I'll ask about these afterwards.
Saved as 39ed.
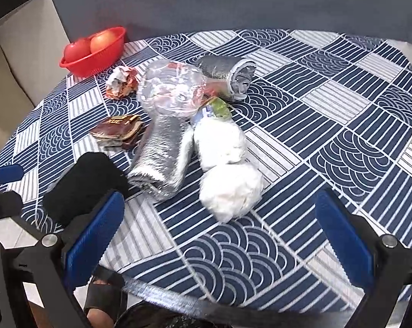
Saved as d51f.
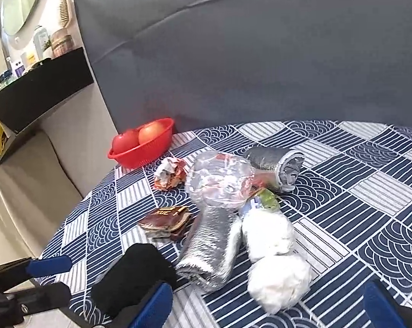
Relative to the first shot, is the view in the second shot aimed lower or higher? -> Higher
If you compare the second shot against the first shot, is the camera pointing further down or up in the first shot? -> Down
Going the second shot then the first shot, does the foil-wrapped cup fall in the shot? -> No
